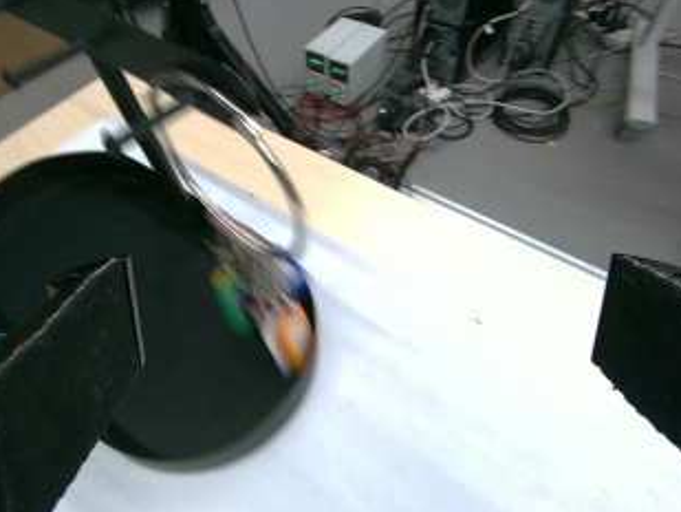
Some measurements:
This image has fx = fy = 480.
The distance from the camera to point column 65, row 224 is 368 mm.
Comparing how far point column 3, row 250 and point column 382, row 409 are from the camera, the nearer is point column 382, row 409.
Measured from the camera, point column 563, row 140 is 1356 mm away.
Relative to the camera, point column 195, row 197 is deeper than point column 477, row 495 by 76 mm.
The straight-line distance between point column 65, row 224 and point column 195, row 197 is 124 mm.
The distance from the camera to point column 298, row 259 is 345 mm.
